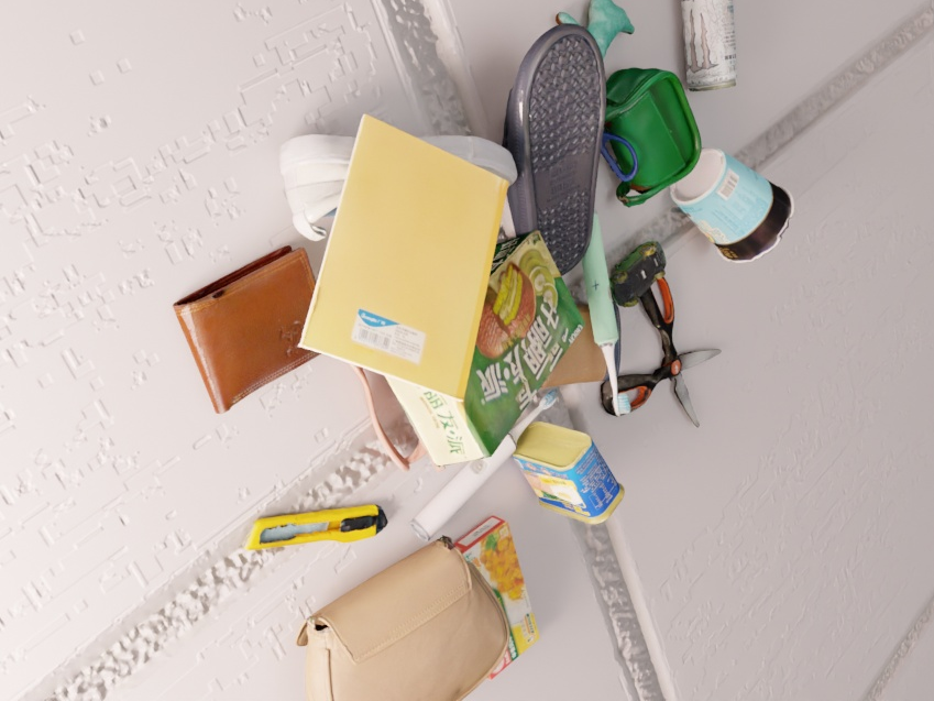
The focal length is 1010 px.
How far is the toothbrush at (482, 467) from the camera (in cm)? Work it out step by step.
Opposite edges: (556, 390), (416, 534)
Physical span across the view: about 20.7 cm
Span in pixels = sqrt((556 - 416)^2 + (534 - 390)^2) = 201 px
Distance from the camera = focal length * physical span / span in pixels = 1010 * 20.7 / 201 = 104.0 cm
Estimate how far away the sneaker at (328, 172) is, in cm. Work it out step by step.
Opposite edges: (282, 181), (515, 181)
Physical span across the view: about 20.6 cm
Span in pixels = 515 - 282 = 233 px
Distance from the camera = focal length * physical span / span in pixels = 1010 * 20.6 / 233 = 89.3 cm
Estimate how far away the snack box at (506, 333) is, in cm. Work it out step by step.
Opposite edges: (560, 272), (419, 439)
Physical span across the view: about 20.3 cm
Span in pixels = sqrt((560 - 419)^2 + (439 - 272)^2) = 219 px
Distance from the camera = focal length * physical span / span in pixels = 1010 * 20.3 / 219 = 93.6 cm
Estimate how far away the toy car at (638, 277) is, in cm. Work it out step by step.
Opposite edges: (612, 295), (663, 250)
Physical span across the view: about 7.7 cm
Span in pixels = sqrt((663 - 612)^2 + (295 - 250)^2) = 68 px
Distance from the camera = focal length * physical span / span in pixels = 1010 * 7.7 / 68 = 114.4 cm
